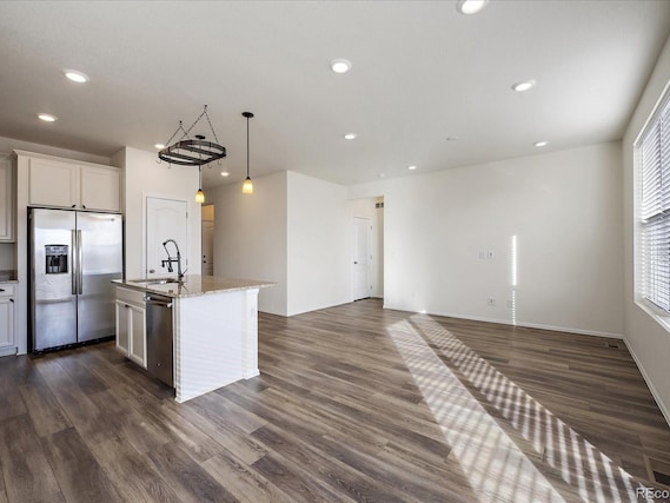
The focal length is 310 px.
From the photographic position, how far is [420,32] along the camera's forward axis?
2196 mm

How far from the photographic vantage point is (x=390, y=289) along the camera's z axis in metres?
6.78

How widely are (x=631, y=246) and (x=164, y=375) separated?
523 centimetres

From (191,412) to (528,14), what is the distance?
12.1 ft

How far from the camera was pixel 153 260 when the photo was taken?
16.1 ft

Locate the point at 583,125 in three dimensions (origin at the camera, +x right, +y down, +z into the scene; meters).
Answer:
(3.05, -1.55, 3.86)

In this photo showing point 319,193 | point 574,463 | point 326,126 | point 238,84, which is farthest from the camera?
point 319,193

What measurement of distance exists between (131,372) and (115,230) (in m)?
2.21

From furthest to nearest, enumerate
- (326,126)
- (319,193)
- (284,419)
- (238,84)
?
1. (319,193)
2. (326,126)
3. (238,84)
4. (284,419)

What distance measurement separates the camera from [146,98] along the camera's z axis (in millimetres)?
3132

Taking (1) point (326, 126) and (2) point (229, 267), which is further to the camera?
(2) point (229, 267)

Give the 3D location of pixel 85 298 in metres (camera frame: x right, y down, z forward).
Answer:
(-3.34, 0.63, 4.22)

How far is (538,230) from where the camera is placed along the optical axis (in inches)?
199

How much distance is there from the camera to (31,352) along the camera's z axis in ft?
12.9

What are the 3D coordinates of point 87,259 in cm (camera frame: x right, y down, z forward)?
(-331, 11, 422)

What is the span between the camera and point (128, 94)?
10.1 ft

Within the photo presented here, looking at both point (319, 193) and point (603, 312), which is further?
point (319, 193)

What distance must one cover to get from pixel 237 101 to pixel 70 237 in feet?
9.62

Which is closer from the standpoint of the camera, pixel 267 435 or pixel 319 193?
pixel 267 435

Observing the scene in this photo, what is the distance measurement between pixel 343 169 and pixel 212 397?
4379 mm

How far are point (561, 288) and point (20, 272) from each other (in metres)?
7.51

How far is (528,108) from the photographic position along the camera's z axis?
11.2 feet

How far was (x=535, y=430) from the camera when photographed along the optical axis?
7.26ft
